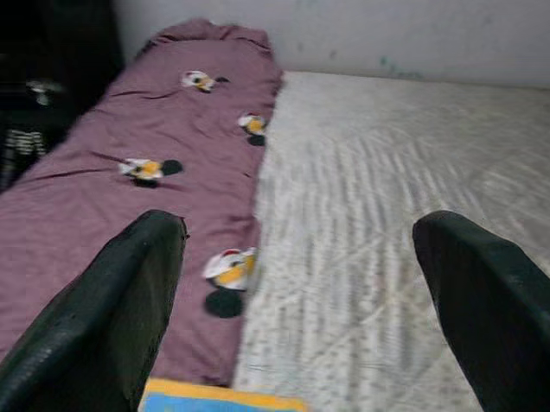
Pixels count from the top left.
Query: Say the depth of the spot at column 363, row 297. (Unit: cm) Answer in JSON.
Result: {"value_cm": 51.9}
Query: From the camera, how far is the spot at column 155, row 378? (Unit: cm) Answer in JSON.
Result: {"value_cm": 37.7}
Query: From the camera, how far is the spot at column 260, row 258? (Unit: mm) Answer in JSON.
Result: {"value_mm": 574}
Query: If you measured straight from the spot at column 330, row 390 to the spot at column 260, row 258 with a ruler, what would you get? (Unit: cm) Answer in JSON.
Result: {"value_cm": 22.4}
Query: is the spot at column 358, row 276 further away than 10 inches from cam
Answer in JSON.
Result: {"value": true}
